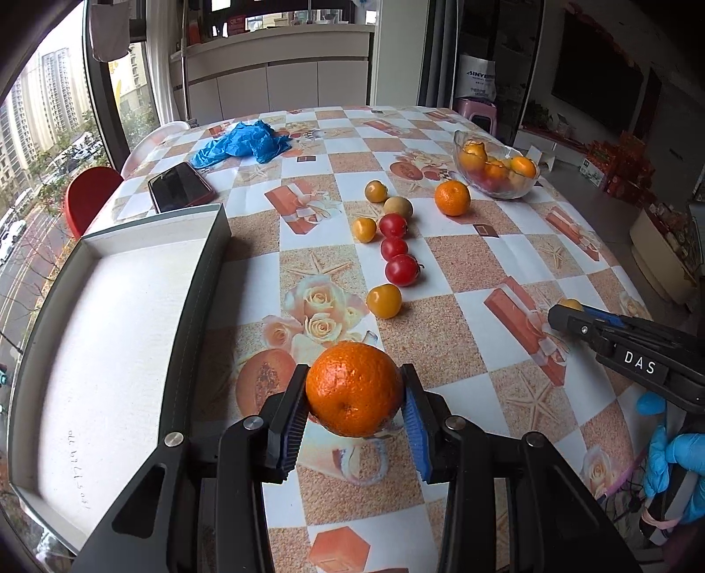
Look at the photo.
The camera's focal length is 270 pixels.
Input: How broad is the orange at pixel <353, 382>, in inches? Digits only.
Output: 1.4
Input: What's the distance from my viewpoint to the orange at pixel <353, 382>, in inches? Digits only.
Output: 3.6
